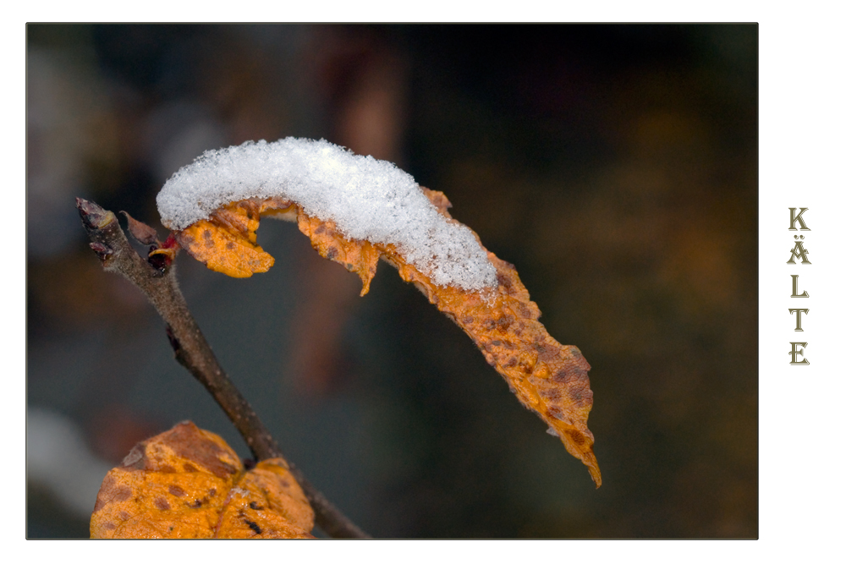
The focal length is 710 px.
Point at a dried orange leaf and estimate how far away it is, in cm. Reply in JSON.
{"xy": [468, 309], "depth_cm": 7.7}
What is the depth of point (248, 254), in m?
0.073
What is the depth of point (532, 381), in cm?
7.6
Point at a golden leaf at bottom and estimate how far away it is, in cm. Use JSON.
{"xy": [199, 493], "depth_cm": 8.6}
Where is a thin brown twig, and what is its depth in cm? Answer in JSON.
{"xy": [198, 353], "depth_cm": 8.6}
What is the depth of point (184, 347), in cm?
8.5
